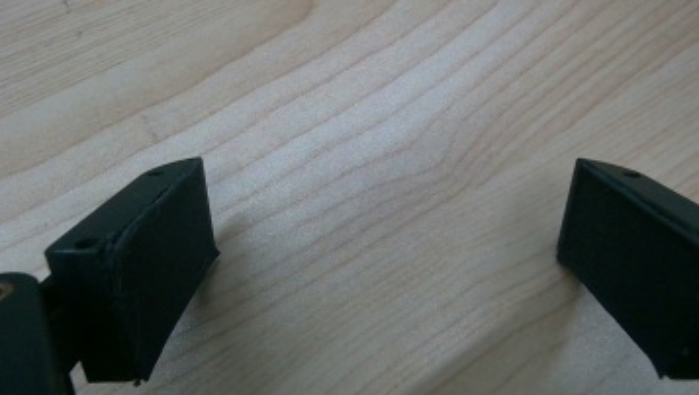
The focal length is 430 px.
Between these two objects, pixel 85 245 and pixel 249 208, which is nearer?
pixel 85 245

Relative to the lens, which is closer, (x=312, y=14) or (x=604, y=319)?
(x=604, y=319)

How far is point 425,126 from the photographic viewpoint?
0.380 feet

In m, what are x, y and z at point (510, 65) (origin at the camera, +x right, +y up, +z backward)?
(0.047, 0.039, -0.124)

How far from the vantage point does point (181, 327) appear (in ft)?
0.314

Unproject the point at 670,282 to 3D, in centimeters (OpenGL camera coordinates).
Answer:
(5.2, -1.4, -6.7)

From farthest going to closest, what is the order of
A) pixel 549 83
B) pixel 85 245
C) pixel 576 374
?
pixel 549 83
pixel 576 374
pixel 85 245

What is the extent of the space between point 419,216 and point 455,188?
1.2 centimetres

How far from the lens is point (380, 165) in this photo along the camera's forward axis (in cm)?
11.1

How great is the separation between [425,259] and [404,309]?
0.043 feet

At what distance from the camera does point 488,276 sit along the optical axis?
0.326 feet

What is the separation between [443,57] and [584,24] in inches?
1.87

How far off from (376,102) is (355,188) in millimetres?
27

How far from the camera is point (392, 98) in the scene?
0.119 metres

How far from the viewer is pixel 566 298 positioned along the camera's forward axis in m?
0.097

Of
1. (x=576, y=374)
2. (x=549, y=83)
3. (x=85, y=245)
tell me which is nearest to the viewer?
(x=85, y=245)

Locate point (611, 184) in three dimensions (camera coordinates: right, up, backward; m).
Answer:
(0.049, 0.002, -0.078)

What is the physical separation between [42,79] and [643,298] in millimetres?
156

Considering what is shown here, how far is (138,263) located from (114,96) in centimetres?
7.2

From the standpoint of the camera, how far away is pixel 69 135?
11.5 cm

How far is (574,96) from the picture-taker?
119 mm

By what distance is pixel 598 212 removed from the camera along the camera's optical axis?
0.267 ft

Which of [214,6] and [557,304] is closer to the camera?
[557,304]
